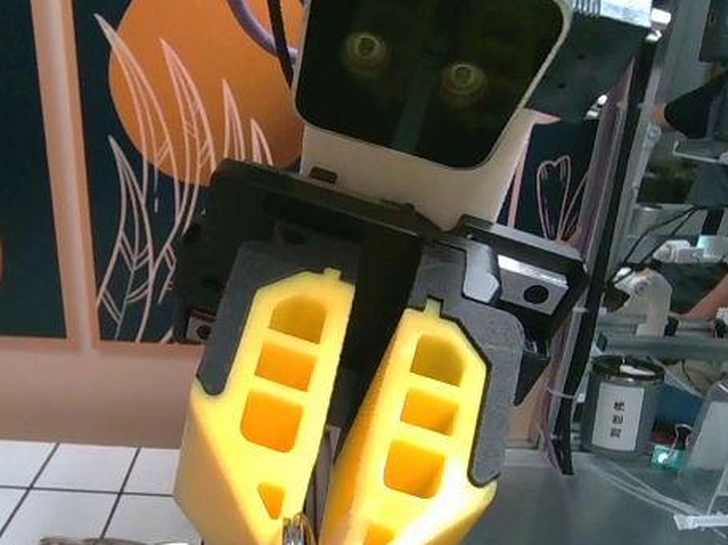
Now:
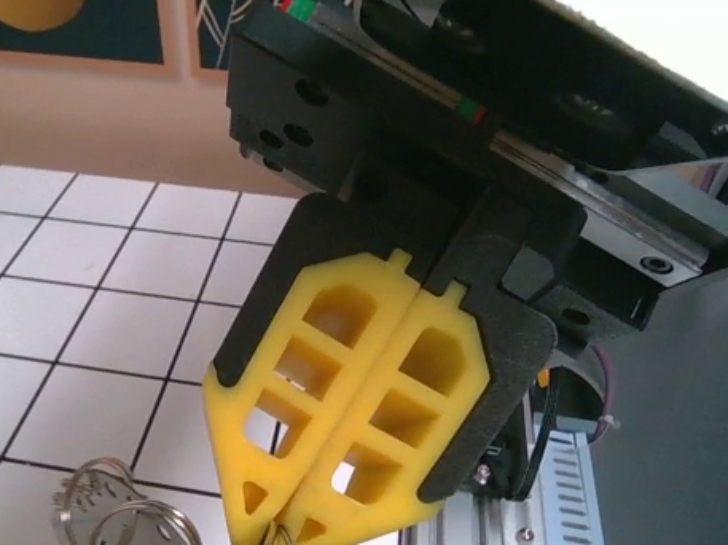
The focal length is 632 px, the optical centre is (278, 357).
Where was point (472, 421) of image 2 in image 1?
moved
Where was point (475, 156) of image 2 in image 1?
moved
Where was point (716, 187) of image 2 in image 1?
[554, 414]
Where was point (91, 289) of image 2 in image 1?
out of view
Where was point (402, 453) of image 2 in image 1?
moved
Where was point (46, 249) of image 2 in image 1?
out of view
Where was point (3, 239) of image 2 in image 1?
out of view
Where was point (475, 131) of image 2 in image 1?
moved
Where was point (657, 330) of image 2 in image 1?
out of view
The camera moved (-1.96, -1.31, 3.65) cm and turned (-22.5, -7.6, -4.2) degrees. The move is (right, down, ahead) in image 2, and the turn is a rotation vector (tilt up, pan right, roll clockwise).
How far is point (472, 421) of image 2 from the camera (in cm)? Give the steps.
In image 1: it moved, so can't triangulate
Estimated depth ≈ 11.4 cm
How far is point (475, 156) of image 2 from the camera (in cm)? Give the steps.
In image 1: it moved, so can't triangulate
Estimated depth ≈ 10.9 cm
